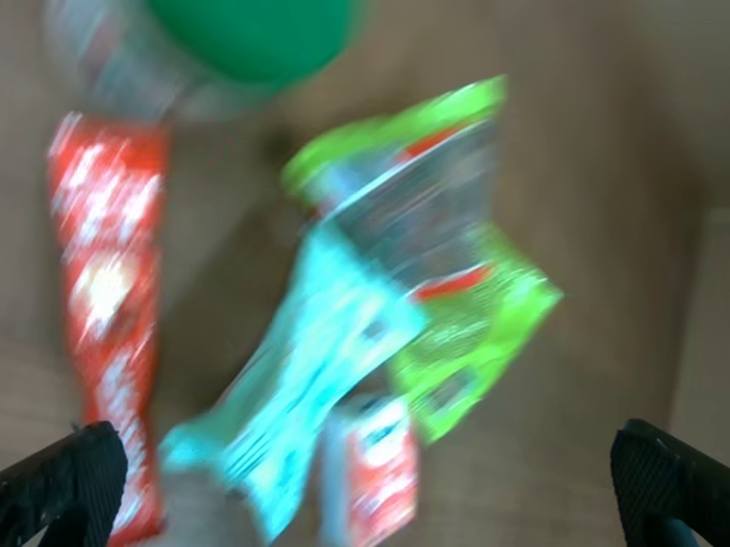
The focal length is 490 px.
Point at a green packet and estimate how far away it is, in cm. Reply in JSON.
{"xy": [391, 175], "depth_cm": 25.2}
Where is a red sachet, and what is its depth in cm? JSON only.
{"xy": [107, 157], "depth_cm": 18.6}
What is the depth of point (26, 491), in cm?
7.0
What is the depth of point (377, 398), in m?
0.272
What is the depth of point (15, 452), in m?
0.171
